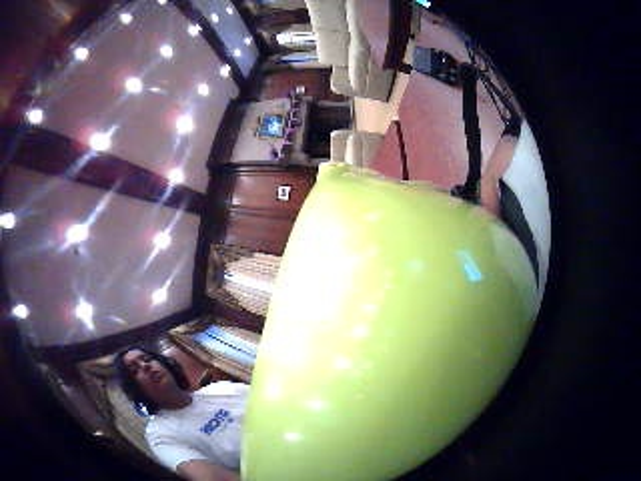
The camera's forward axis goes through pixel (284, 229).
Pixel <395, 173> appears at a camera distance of forty-four centimetres.
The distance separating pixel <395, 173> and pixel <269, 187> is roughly three hundred ninety centimetres.
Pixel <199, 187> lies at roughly four hundred twenty-seven centimetres from the camera.
